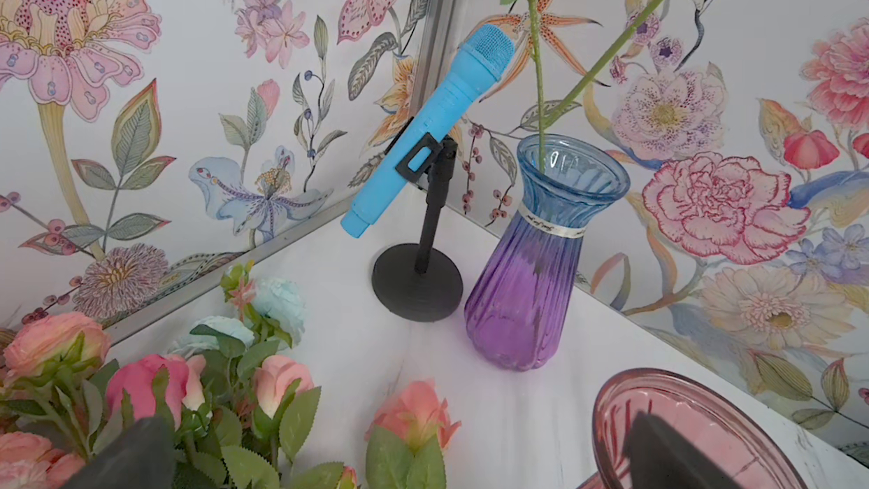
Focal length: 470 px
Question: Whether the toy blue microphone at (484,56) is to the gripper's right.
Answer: yes

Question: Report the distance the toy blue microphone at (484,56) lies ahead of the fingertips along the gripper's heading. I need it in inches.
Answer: Estimated 14.2 in.

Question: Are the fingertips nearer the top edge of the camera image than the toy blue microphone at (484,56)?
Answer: No.

